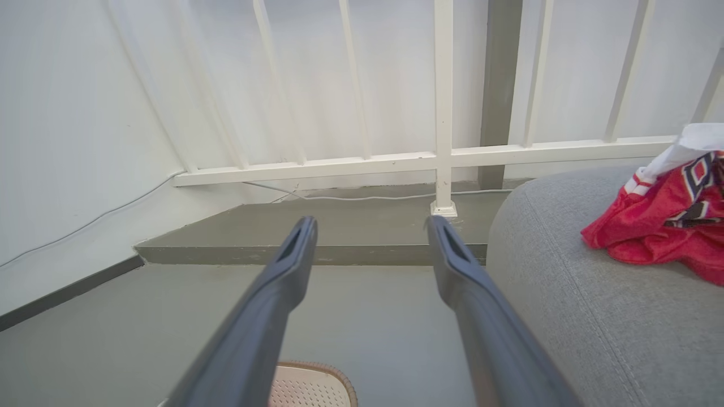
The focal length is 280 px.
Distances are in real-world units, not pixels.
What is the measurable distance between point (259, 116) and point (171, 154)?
31.5 cm

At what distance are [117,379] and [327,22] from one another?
1064mm

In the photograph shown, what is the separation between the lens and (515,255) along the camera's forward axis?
0.378m

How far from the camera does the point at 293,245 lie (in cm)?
9.3

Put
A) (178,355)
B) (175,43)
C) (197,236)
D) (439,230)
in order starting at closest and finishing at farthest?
(439,230) < (178,355) < (175,43) < (197,236)

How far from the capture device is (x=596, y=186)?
0.358 meters

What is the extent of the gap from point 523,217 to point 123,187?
1.067m

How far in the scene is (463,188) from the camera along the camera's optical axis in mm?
943

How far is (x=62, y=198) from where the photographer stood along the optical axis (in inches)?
29.75

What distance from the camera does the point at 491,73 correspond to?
2.505ft

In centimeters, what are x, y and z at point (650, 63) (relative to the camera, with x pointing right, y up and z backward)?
(80.4, 39.0, -71.9)

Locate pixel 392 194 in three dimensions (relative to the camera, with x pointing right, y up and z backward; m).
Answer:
(0.108, 0.027, -0.947)

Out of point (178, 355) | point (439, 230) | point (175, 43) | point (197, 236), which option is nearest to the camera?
point (439, 230)

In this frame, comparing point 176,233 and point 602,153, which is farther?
point 176,233

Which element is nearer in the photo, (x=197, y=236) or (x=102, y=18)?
(x=102, y=18)

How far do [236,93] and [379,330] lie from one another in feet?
2.904

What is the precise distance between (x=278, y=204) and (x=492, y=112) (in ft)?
2.534

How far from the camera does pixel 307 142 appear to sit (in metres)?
1.030

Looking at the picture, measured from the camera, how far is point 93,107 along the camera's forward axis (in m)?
0.722

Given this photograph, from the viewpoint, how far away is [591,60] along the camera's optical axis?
0.739 meters

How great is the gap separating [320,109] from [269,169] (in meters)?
0.295

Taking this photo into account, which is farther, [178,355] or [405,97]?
[405,97]

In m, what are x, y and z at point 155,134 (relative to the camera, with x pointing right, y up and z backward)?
(-0.630, 0.208, -0.824)
